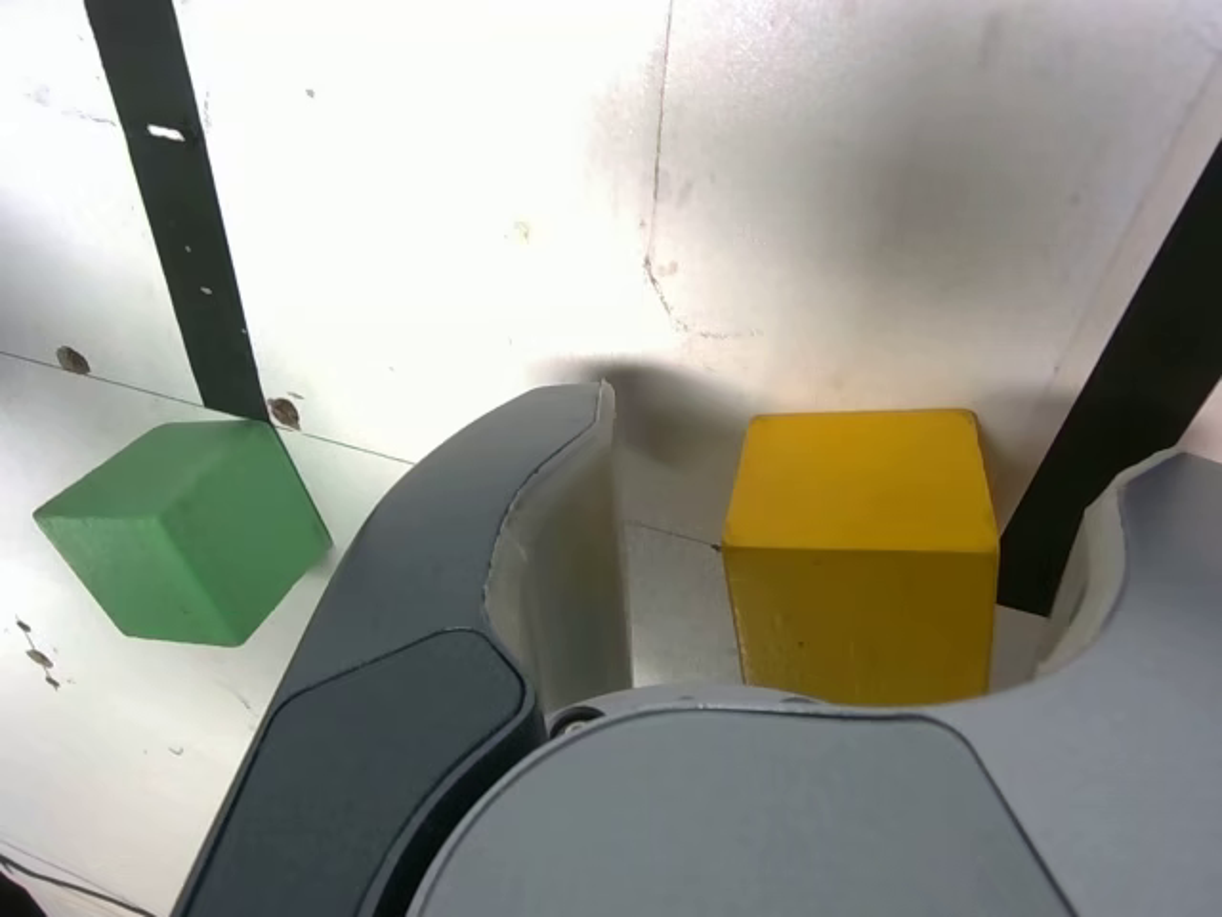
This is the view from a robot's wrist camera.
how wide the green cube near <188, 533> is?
55mm
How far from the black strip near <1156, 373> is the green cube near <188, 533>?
191mm
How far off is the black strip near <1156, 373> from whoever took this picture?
121mm
